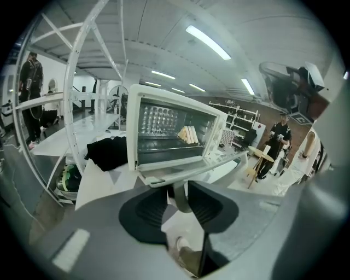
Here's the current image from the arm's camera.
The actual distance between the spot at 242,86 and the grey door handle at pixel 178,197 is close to 475.4 cm.
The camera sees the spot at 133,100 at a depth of 16.3 cm.
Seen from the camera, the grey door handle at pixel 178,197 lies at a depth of 9.3 cm.
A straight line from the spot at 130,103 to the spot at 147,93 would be 4.3 cm long.
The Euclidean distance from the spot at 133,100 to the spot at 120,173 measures 23.5 cm.
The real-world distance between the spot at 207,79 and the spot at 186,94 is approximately 190.4 cm.
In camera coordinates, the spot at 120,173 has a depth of 23.9 cm.
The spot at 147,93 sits 16.7 cm from the camera.
